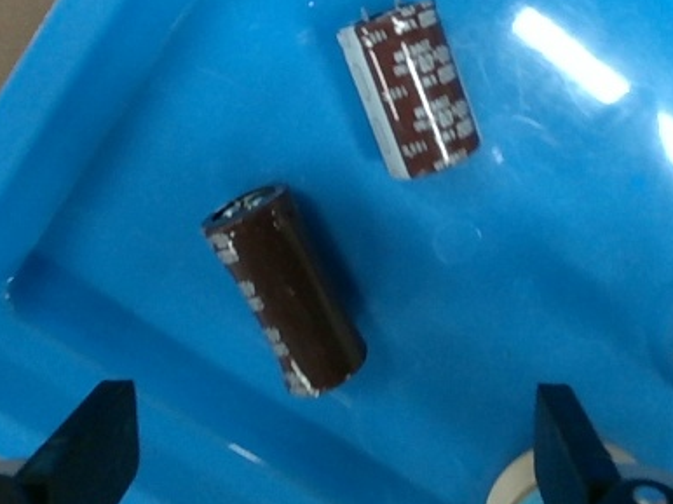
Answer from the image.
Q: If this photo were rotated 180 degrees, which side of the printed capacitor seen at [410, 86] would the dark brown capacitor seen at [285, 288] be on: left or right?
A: Right
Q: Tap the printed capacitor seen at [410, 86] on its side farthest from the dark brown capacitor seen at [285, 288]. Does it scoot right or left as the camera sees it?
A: Left
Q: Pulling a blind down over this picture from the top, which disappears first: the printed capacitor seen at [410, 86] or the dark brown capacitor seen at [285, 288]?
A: The printed capacitor
